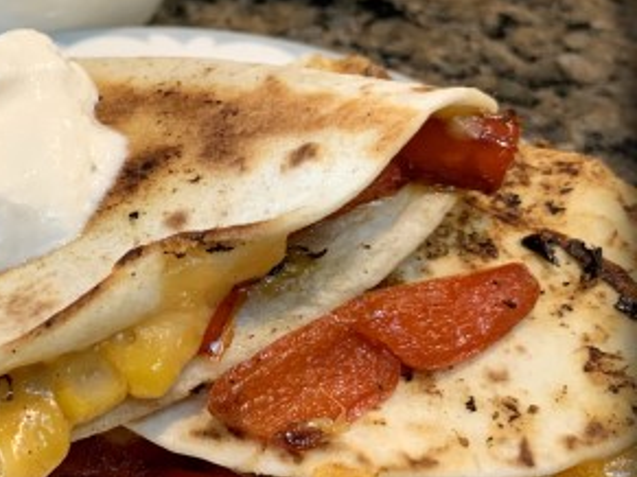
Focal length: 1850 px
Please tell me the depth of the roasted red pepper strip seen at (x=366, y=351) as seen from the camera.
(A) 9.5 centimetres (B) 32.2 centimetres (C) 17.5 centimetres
B
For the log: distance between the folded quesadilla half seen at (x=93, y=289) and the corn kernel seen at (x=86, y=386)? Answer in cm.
1.9 centimetres.
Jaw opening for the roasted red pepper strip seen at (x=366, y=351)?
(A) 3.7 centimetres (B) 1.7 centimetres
B
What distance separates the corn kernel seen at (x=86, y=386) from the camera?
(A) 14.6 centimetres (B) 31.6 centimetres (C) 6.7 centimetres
B
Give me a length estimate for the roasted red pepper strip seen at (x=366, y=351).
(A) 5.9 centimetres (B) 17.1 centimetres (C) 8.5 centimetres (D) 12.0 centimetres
A
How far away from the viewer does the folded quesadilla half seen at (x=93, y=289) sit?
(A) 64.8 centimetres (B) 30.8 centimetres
B
